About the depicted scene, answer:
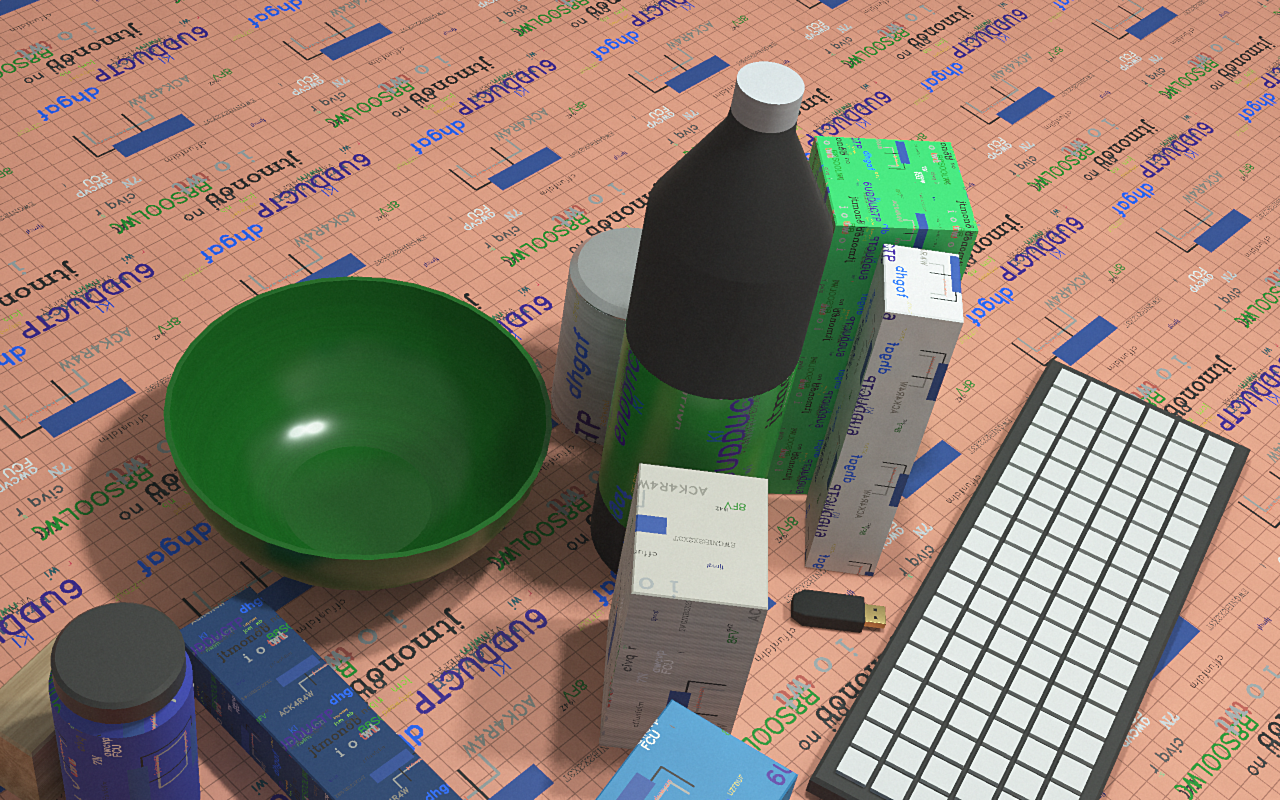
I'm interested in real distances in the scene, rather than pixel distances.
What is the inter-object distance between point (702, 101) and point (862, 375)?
0.431m

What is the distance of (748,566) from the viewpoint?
2.897ft

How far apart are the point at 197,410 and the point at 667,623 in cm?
29.4

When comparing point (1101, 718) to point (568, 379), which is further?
point (568, 379)

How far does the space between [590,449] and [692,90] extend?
350 mm

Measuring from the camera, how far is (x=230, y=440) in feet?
3.370

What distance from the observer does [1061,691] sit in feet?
3.266

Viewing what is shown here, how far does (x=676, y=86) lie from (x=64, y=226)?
429mm

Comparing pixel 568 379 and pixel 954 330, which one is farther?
pixel 568 379

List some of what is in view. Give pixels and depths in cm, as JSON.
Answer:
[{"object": "keyboard", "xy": [1041, 607], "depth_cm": 103.3}, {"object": "jar", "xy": [124, 706], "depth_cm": 79.3}]

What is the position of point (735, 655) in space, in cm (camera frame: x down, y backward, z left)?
(12.0, -89.5, -4.5)

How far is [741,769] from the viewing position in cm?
76.9

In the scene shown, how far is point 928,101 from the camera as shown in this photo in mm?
1361

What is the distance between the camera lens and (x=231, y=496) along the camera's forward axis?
1009mm

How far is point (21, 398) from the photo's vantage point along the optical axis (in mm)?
1061

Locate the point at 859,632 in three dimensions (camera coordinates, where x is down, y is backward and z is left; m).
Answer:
(0.125, -1.025, -0.118)

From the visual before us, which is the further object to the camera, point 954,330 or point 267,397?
point 267,397

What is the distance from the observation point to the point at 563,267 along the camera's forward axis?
3.910ft
